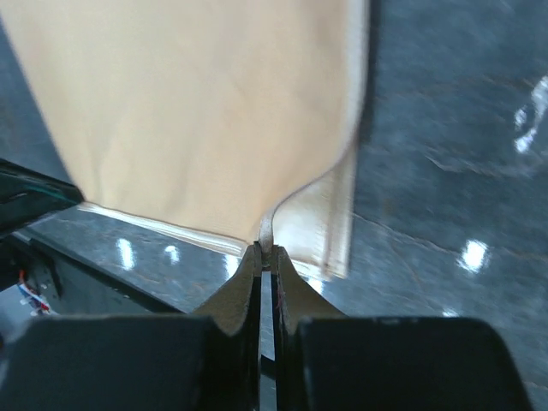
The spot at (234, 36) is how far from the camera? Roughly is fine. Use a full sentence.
From where the picture was taken, the spot at (234, 36) is about 6in away.
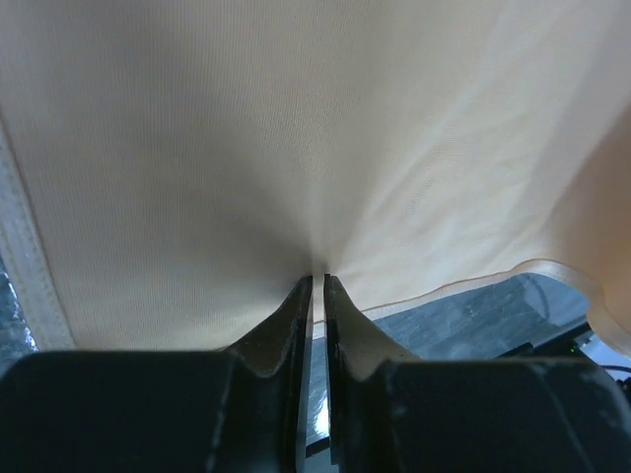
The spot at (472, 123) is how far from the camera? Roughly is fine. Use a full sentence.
From where the picture was taken, the spot at (472, 123) is about 6in away.
